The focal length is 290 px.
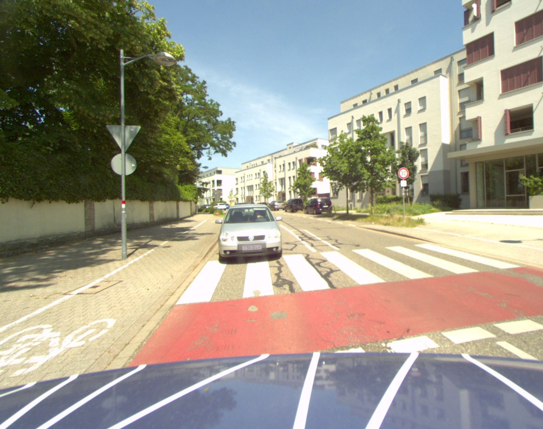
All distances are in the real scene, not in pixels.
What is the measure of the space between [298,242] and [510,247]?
23.2ft

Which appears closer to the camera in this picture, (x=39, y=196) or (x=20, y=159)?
(x=20, y=159)

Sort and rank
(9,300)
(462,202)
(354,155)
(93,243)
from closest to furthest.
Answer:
(9,300)
(93,243)
(354,155)
(462,202)

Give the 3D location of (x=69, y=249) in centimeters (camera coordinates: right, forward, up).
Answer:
(-666, 1115, -118)

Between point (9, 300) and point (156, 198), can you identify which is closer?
point (9, 300)

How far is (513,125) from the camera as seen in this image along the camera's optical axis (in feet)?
67.3

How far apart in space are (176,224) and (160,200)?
6.34ft

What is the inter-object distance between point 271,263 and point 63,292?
4305 millimetres

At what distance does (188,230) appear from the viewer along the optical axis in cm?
1677

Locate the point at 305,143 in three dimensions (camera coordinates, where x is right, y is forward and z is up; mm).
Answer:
(7484, 59043, 14677)

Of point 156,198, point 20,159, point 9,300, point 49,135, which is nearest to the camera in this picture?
point 9,300

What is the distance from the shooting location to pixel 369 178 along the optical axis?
17.4 m

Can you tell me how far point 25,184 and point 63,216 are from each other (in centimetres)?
209

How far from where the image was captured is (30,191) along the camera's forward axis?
982cm

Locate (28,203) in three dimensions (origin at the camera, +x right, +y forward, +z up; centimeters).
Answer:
(-709, 998, 35)

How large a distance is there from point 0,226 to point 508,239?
602 inches

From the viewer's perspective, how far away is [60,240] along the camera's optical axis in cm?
1126

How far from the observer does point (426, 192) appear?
29424mm

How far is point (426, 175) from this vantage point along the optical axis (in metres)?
29.2

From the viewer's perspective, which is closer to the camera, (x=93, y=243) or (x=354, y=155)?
(x=93, y=243)

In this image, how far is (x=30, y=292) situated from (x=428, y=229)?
1303cm

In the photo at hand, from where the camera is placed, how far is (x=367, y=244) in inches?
384

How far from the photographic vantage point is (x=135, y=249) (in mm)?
10941
